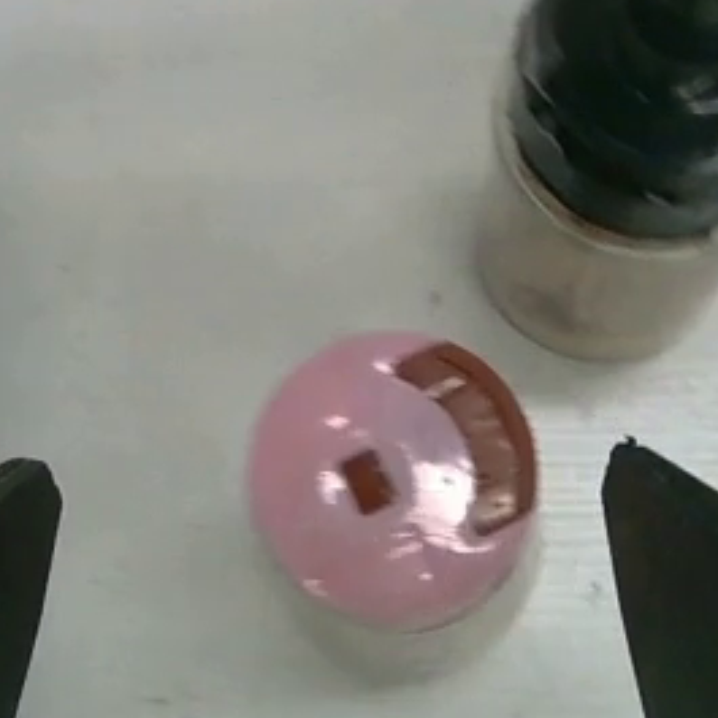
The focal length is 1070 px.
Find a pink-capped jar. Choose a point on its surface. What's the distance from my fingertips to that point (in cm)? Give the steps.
Where the fingertips would meet: pixel (326, 478), depth: about 14.9 cm
Pink-capped jar: pixel (391, 453), depth: about 16.8 cm
Forward = object depth - fingertip depth = 16.8 - 14.9 = 1.9 cm
Right of the fingertips: about 1.0 cm
Down from the fingertips: about -0.1 cm
Distance = sqrt(forward^2 + right^2 + down^2) = sqrt(1.9^2 + 1.0^2 + (-0.1)^2) = 2.1 cm
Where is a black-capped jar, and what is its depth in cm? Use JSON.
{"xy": [673, 88], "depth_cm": 17.6}
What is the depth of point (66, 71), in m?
0.316
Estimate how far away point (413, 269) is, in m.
0.291
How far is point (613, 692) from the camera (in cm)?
25.6
